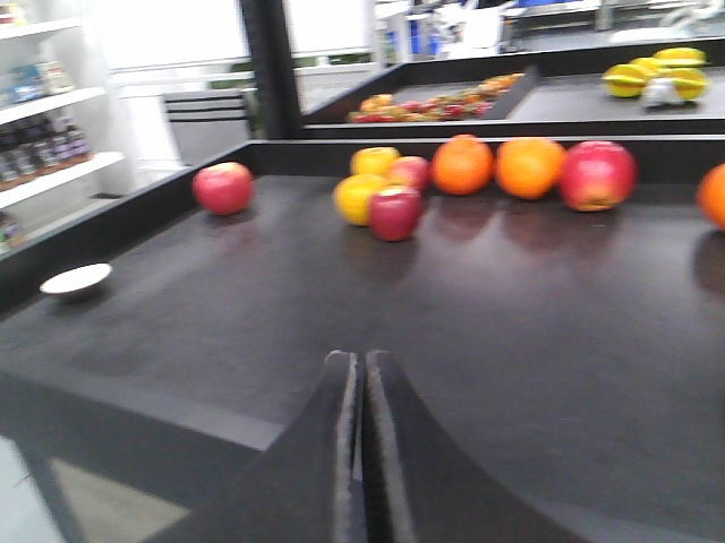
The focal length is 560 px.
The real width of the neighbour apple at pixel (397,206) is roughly 74 mm.
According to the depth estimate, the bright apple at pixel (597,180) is 757 mm from the camera.
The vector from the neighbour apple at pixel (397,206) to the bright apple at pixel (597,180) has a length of 271 mm.
